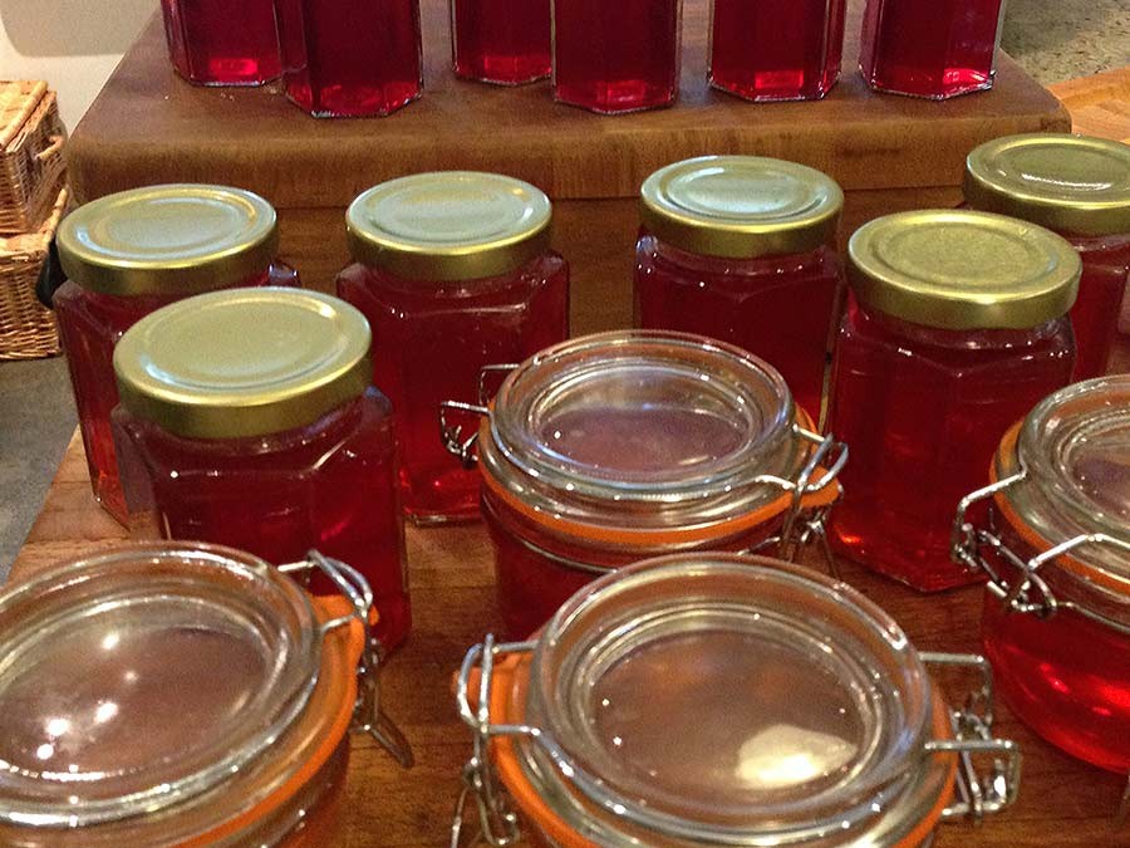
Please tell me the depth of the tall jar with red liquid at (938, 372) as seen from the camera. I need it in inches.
Close to 19.3 in.
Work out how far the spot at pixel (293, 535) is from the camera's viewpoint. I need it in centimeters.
The camera is 45.9 cm from the spot at pixel (293, 535).
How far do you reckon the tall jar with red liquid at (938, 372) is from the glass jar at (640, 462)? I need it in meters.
0.086 m or so.
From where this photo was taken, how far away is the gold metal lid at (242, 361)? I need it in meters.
The gold metal lid at (242, 361) sits about 0.451 m away.
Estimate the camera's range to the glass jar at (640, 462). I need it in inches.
18.0 in.
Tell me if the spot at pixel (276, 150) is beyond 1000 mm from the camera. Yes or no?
no
